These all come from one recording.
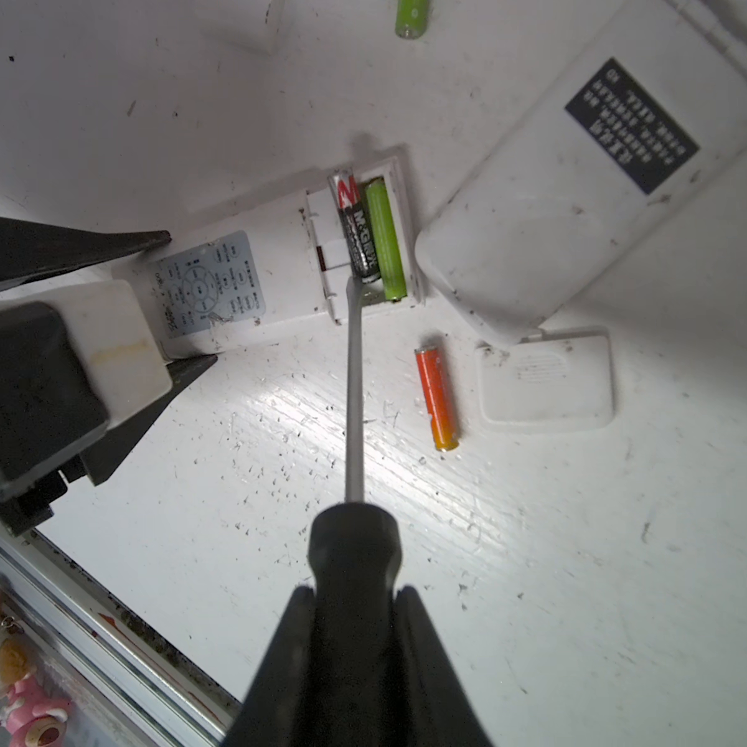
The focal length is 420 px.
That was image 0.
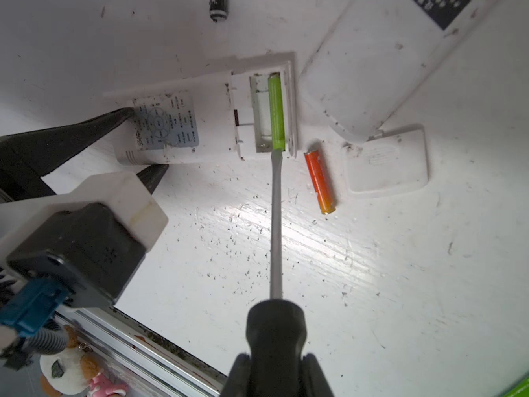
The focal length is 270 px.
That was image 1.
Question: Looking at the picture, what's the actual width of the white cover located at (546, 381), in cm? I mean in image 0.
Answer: 3.4 cm

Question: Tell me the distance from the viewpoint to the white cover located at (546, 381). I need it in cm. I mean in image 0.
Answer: 16.2 cm

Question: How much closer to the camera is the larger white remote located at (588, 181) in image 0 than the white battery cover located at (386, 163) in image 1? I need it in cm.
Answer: 3.1 cm

